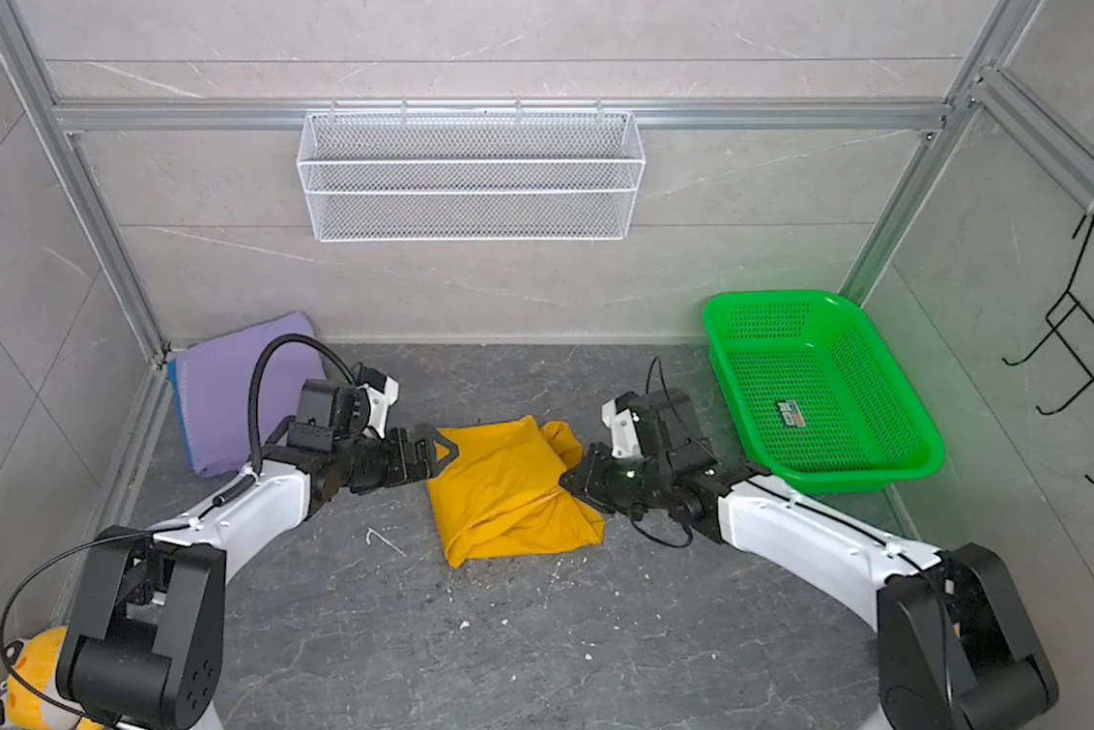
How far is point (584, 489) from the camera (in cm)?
79.8
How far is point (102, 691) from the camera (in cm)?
47.8
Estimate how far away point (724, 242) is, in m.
1.108
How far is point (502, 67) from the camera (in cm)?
89.7
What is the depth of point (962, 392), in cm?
95.8
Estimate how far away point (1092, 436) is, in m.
0.763
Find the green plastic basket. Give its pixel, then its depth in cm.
(818, 409), 114.1 cm
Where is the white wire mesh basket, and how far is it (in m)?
(358, 184), 0.900 m
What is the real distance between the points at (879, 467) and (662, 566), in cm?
39.7
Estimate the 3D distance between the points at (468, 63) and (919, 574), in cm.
75.3
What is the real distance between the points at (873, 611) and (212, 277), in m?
1.020
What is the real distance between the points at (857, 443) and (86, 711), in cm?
107.6
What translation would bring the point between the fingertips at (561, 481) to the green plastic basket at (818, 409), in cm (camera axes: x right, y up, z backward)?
44.8, 9.1, -23.1
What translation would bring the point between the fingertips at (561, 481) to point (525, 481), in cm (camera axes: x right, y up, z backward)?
-3.8, -1.1, -9.9
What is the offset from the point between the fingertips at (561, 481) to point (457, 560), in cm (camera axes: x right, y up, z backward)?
-13.5, -11.0, -3.5
